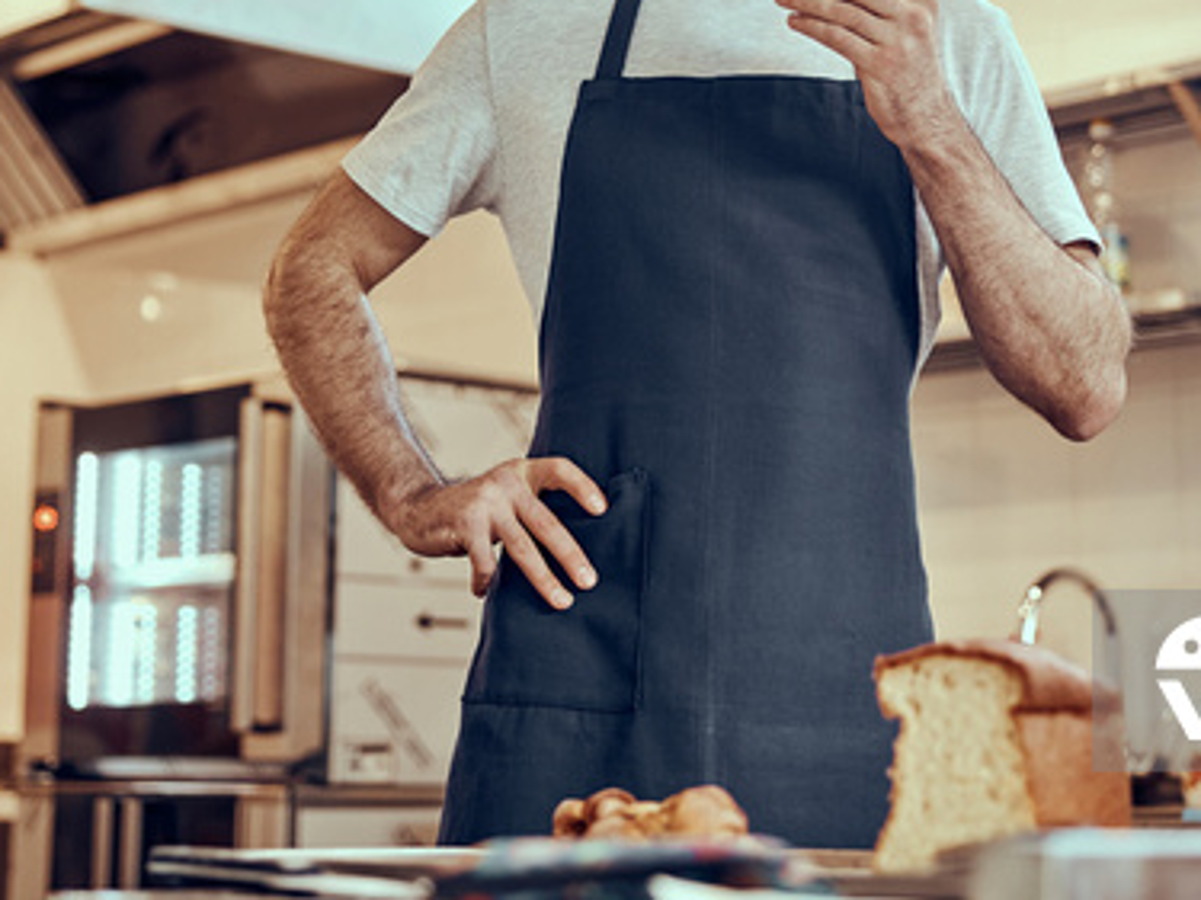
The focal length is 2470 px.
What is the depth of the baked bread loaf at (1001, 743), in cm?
114.3
